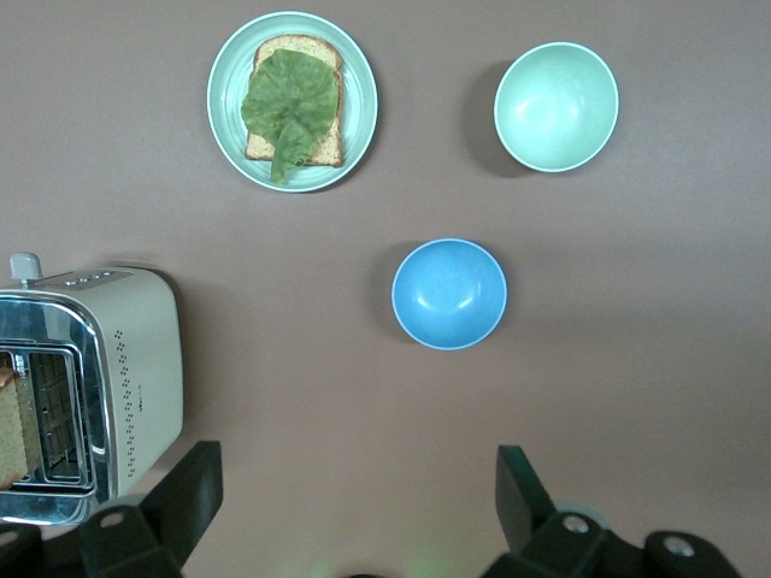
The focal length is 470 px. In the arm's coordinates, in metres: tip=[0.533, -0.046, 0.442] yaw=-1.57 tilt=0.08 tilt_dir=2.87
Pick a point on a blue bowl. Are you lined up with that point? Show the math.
Blue bowl: pixel (448, 292)
Where the gripper would land: (389, 283)
Error right in the picture ≈ 0.076 m
Error up in the picture ≈ -0.011 m
Picture right, in the arm's axes = (cos(yaw), sin(yaw)) = (cos(-1.57), sin(-1.57)) = (0.001, -1.000)
Picture up, in the arm's axes = (-sin(yaw), cos(yaw)) = (1.000, 0.001)
Move = error right * picture right + error up * picture up = 0.076 * (0.001, -1.000) + (-0.011) * (1.000, 0.001) = (-0.011, -0.076) m
Goal = tip + move = (0.533, -0.046) + (-0.011, -0.076) = (0.522, -0.122) m
Length of the move = sqrt((-0.011)^2 + (-0.076)^2) = 0.077 m
Lined up (within 0.02 m)? 0.077 >= 0.02, so no
